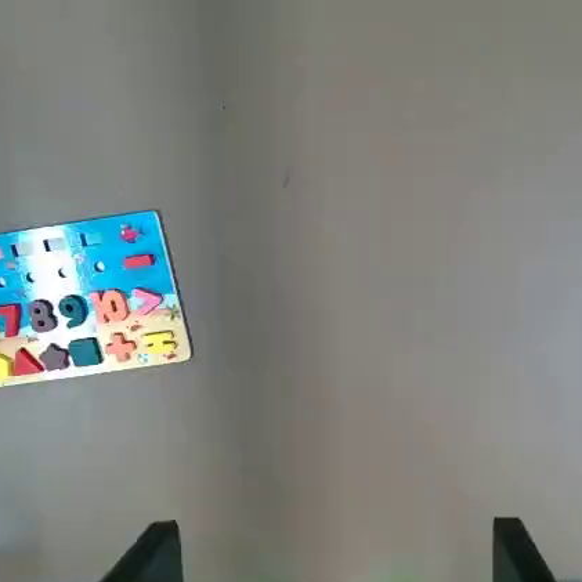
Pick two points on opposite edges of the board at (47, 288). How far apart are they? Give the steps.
True size ≈ 17.7 cm
Opposite edges: (39, 228), (60, 377)
Size in the image = √((60 - 39)² + (377 - 228)²) = 150 px
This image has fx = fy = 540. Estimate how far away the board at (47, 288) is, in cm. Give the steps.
Distance from the camera = focal length · true size / size in the image = 540 · 17.7 / 150 = 63.7 cm
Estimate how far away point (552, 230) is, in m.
0.599
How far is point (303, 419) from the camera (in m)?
0.661
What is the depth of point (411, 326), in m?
0.630
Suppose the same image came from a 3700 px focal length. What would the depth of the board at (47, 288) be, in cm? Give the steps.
Distance from the camera = focal length · true size / size in the image = 3700 · 17.7 / 150 = 436.6 cm
